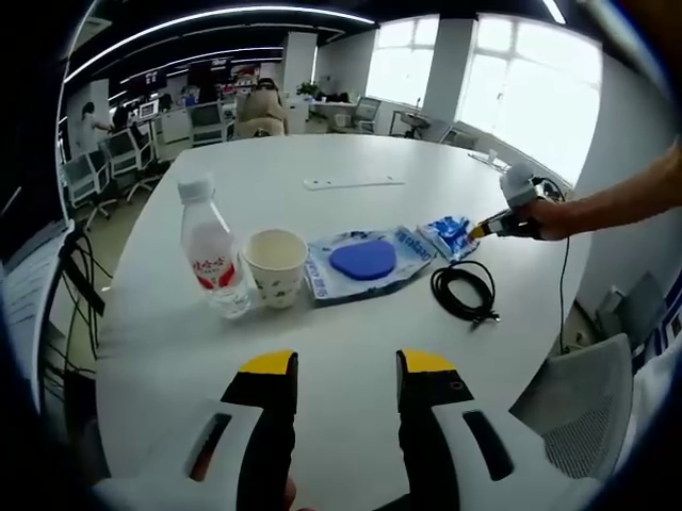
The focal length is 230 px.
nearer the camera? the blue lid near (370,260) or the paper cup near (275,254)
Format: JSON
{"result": "paper cup"}
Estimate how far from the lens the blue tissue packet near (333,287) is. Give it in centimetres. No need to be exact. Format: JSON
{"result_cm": 29}
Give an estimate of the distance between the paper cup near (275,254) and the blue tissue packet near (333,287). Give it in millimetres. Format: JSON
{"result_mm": 87}
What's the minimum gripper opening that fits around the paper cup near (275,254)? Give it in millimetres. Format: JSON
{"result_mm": 63}
